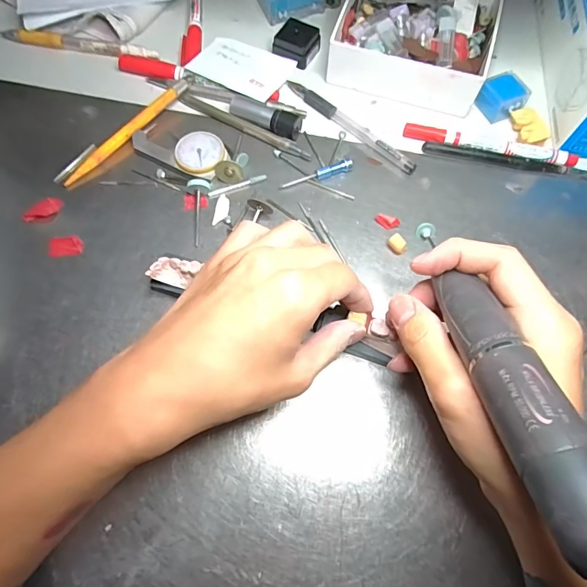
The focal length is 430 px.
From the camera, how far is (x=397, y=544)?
237 mm

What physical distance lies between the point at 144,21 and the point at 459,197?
32.0 centimetres

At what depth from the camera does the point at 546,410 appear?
0.14 m

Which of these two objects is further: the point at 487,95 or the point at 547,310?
the point at 487,95

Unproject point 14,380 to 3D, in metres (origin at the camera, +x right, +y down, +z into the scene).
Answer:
(-0.177, 0.055, 0.269)

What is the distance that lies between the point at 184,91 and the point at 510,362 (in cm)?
32.5

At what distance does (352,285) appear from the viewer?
21.9 cm

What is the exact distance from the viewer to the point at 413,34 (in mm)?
357

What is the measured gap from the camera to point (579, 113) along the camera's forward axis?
31.7 centimetres

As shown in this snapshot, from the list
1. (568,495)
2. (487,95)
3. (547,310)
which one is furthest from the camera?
(487,95)

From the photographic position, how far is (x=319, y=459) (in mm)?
254

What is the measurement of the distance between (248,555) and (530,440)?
0.17 m

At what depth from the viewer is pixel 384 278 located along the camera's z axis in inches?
11.74

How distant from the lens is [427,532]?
240 millimetres

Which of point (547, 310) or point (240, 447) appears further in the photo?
point (240, 447)

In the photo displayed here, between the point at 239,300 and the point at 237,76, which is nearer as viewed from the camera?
the point at 239,300

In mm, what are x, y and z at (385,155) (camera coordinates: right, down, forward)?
(73, -109, 336)

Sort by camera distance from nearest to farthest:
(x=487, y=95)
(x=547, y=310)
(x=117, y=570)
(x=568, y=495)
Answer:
(x=568, y=495) < (x=547, y=310) < (x=117, y=570) < (x=487, y=95)

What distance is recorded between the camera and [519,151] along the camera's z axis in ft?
1.11

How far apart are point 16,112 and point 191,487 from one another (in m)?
0.32

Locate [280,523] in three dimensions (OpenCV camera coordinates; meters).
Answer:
(-0.007, 0.129, 0.239)

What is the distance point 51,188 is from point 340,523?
0.997 ft

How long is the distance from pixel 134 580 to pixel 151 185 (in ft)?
0.84
